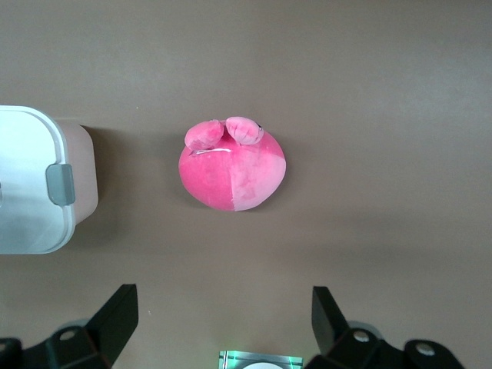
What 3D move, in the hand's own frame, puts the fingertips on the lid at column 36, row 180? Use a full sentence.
The gripper-frame move from the fingertips to the lid at column 36, row 180 is 0.309 metres to the left, 0.035 metres up and 0.295 metres forward.
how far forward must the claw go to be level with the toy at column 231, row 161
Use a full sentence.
Along where the gripper points, the separation between its tips and the toy at column 231, row 161 is 0.305 metres.
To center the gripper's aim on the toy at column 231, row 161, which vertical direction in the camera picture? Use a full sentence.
Pointing the TCP at the toy at column 231, row 161 means moving it in the image up.
